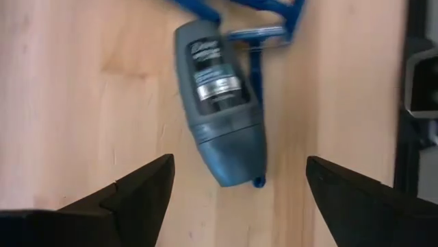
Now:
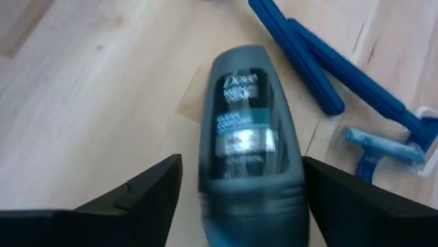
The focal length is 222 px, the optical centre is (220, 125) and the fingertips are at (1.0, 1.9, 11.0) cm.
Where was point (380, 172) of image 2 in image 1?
[268, 54]
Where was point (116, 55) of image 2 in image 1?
[39, 48]
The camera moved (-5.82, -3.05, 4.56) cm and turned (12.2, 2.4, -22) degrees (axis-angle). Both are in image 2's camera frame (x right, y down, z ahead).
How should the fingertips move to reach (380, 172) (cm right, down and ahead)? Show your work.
Same point in image 1: (268, 54)
Lens distortion: small
With the camera's turn undone = (268, 54) rotated by (-12.2, -2.4, 22) degrees = (270, 123)
Shift in x = 270 - 380 = -110 px
Pixels from centre = 270 - 220 = 50 px
Depth = (focal length × move right - pixels from centre × move ahead) / shift = (222 × (-5.82) - 50 × 4.56) / (-110) = (-1292.04 - 228) / (-110) = -1520.04 / (-110) = 13.8 cm
Right of the camera ≈ 10.1 cm
Down from the camera ≈ 2.9 cm
Offset = (right, down, depth) - fingertips = (10.1, 2.9, 13.8) - (1.0, 1.9, 11.0) = (9.1, 1.0, 2.8) cm
Would closing now pinch that exact spot? no
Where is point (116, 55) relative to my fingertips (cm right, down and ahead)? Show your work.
Same point in image 1: (39, 48)
Lens distortion: small
With the camera's turn undone = (39, 48) rotated by (-12.2, -2.4, 22) degrees = (70, 36)
Shift in x = 70 - 116 = -46 px
Pixels from centre = 70 - 220 = -150 px
Depth = (focal length × move right - pixels from centre × move ahead) / shift = (222 × (-5.82) - (-150) × 4.56) / (-46) = (-1292.04 - (-684)) / (-46) = -608.04 / (-46) = 13.2 cm
Right of the camera = (x - centre x) × depth / focal length = (116 - 220) × 13.2 / 222 = -6.2 cm
Down from the camera = (y - centre y) × depth / focal length = (55 - 125) × 13.2 / 222 = -4.2 cm
Offset = (right, down, depth) - fingertips = (-6.2, -4.2, 13.2) - (1.0, 1.9, 11.0) = (-7.2, -6.1, 2.2) cm
Would closing now pinch that exact spot? no
